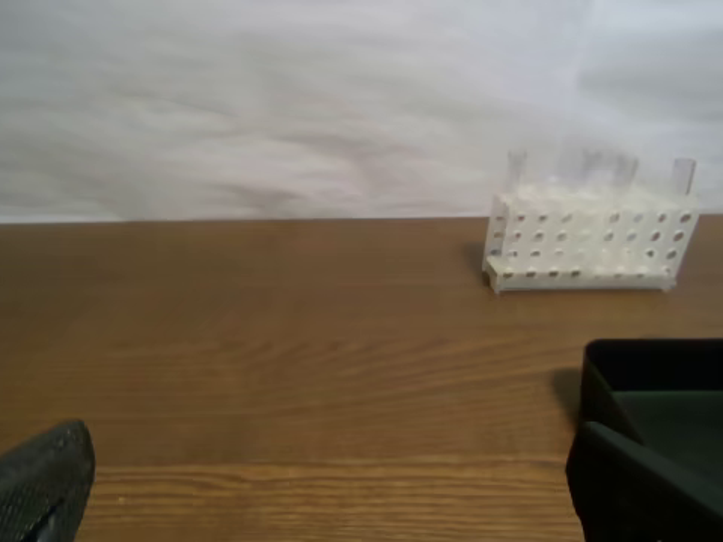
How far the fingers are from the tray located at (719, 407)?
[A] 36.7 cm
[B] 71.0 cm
A

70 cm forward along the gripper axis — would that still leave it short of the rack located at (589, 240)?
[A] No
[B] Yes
A

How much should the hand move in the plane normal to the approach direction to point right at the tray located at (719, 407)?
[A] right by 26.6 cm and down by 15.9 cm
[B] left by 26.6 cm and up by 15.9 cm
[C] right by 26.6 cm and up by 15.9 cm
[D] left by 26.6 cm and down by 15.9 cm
A

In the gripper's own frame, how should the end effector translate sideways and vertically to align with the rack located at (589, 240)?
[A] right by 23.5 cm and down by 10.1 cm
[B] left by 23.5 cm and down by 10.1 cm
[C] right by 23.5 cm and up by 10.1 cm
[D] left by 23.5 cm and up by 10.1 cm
A

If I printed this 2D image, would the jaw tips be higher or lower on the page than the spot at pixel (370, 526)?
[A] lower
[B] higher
B

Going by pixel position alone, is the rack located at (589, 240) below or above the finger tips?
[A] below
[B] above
B

